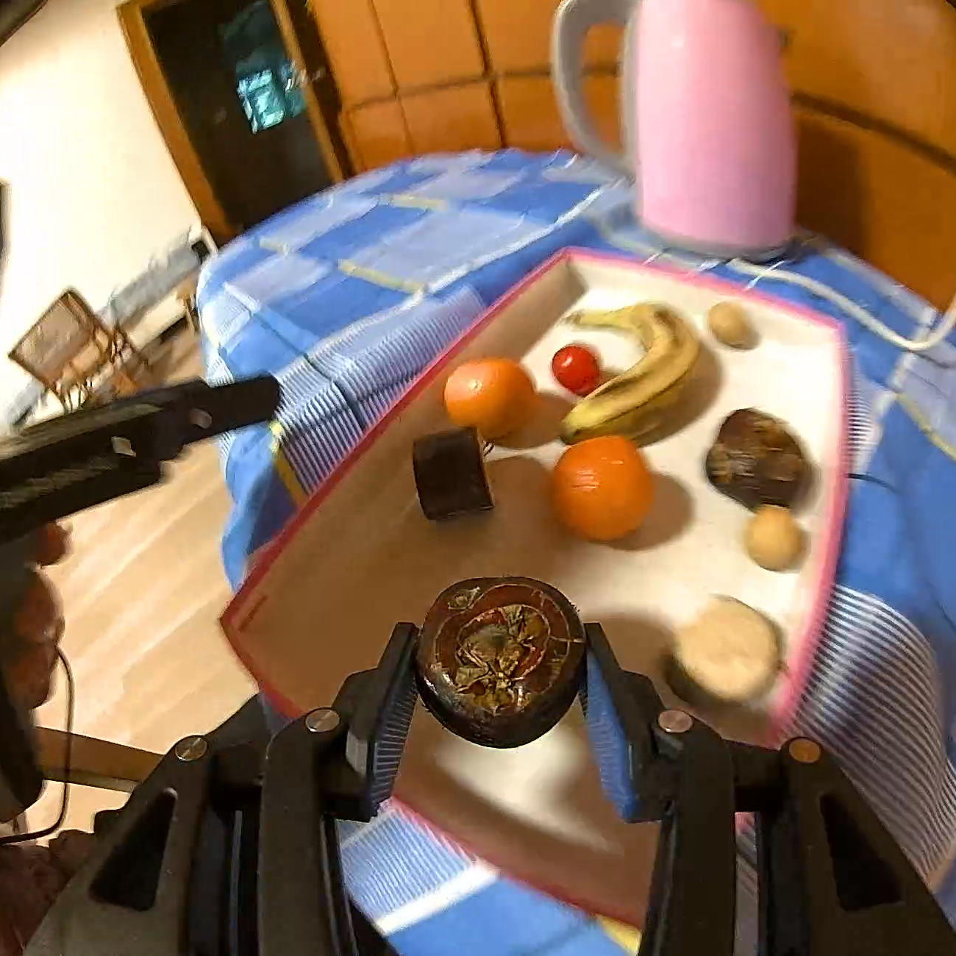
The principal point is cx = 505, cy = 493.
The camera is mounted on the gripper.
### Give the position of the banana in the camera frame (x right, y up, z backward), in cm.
5.6, 4.6, -18.0

